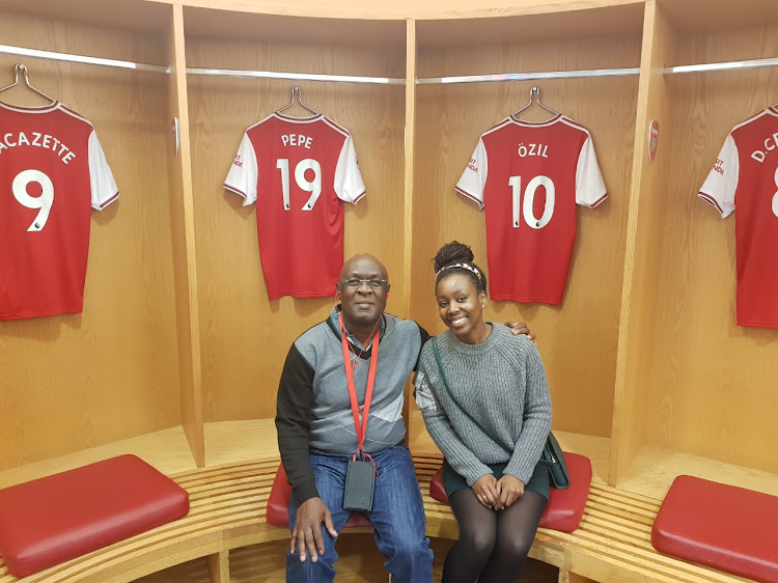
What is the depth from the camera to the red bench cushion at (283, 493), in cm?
198.3
